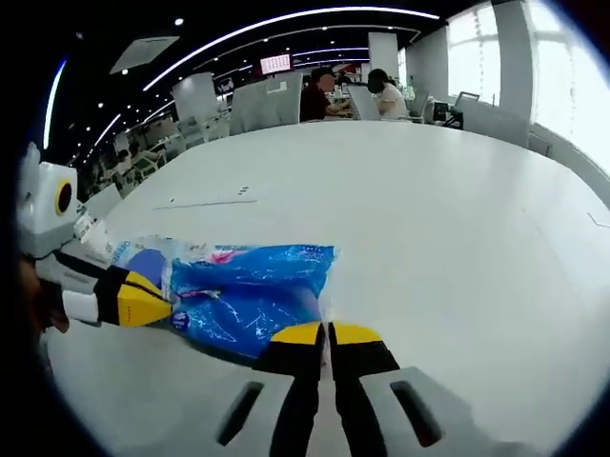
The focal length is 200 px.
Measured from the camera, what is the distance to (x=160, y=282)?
0.17 meters

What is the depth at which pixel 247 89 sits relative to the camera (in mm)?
833

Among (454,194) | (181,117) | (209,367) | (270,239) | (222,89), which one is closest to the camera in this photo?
(209,367)

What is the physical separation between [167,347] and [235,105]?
1.17 m

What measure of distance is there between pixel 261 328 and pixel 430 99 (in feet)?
9.57

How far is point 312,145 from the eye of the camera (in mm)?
493

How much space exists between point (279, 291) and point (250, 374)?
0.07m

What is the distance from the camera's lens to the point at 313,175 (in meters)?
0.34

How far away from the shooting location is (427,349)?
0.381ft

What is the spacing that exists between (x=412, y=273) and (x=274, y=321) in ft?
0.42

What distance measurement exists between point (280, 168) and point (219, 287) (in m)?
0.30

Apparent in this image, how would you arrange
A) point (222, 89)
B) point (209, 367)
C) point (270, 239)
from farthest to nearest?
1. point (222, 89)
2. point (270, 239)
3. point (209, 367)

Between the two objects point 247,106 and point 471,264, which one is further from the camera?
point 247,106

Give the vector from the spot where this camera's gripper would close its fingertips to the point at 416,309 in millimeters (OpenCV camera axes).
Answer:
(66, 8, 16)

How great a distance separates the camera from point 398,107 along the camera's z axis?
1.78 meters

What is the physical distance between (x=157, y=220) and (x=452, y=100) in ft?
13.37

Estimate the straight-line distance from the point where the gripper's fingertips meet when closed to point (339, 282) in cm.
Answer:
4.8

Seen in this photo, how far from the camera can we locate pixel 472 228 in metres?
0.20

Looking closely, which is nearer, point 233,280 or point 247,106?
point 233,280

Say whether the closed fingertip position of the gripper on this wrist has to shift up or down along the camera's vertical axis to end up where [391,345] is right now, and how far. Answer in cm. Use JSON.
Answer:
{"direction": "down", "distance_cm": 2.8}

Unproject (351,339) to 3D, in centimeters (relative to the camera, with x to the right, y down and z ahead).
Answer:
(1.4, 5.3, 8.9)

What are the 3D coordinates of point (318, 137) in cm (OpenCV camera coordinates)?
(-0.9, -28.2, 55.2)

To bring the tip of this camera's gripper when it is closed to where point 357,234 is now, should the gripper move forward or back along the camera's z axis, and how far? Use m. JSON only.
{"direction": "forward", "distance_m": 0.091}

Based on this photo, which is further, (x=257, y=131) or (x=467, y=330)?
(x=257, y=131)

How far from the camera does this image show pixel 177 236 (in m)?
0.25

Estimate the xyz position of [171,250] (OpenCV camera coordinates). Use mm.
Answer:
(-208, 25, 219)

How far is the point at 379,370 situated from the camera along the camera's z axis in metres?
0.06
